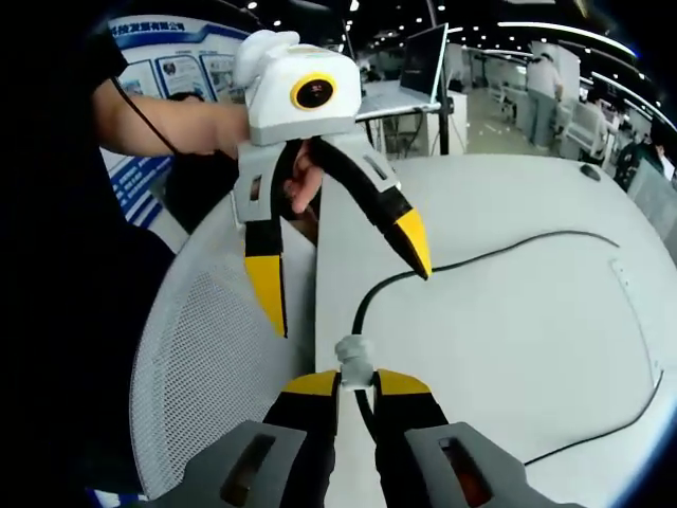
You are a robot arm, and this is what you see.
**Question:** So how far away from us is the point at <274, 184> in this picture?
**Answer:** 13.5 cm

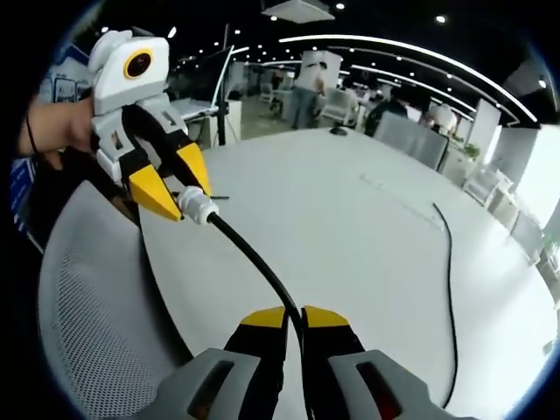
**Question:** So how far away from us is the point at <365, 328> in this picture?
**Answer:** 20.6 cm

